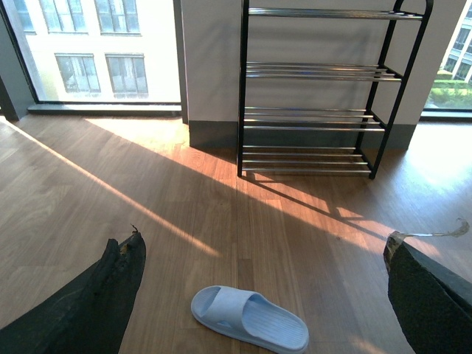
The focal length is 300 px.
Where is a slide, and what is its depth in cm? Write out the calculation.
Pixel: (251, 319)
Edges: (193, 298), (309, 337)
Size in pixels = sqrt((309 - 193)**2 + (337 - 298)**2) = 122 px
Physical size ~ 24.4 cm
Depth = focal length * physical size / size in pixels = 300 * 24.4 / 122 = 60.0 cm
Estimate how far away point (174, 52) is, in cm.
158.0
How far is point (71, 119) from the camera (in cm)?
148.9
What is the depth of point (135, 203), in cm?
89.1
